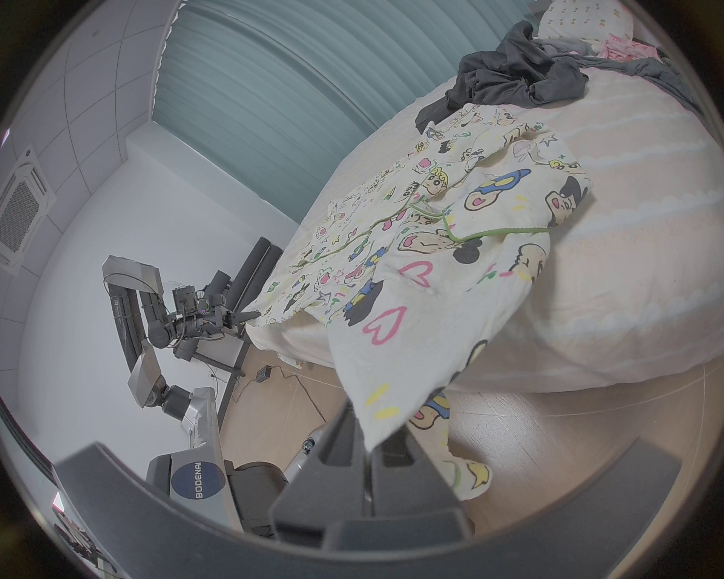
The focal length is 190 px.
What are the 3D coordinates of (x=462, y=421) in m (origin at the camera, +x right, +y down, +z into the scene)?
(0.266, 0.347, 0.420)

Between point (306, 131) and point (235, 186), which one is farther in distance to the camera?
point (235, 186)

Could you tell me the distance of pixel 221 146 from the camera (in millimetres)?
1587

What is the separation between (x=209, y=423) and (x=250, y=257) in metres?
2.15

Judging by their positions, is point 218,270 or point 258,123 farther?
point 218,270

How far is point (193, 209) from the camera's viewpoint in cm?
170.4

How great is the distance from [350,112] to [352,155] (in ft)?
1.61

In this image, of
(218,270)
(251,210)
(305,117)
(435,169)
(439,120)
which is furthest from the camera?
(251,210)

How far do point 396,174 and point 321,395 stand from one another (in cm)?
92.8

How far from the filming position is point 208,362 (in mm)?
1691

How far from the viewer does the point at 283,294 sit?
0.43 meters

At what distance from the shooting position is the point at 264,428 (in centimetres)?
102.8

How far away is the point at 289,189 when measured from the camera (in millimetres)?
2085

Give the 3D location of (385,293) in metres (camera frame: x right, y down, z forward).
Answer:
(0.014, 0.002, 0.116)

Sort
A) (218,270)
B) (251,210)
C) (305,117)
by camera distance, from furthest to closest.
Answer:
(251,210) > (218,270) > (305,117)

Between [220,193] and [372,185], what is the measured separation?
7.934ft

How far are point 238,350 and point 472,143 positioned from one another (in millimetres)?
2614

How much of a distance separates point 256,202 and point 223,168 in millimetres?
619

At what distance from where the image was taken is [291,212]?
7.892 feet

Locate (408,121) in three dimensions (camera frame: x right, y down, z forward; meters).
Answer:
(0.198, -0.704, 0.649)

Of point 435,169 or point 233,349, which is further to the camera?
point 233,349

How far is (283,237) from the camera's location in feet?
7.97

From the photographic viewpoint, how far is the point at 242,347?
2073mm
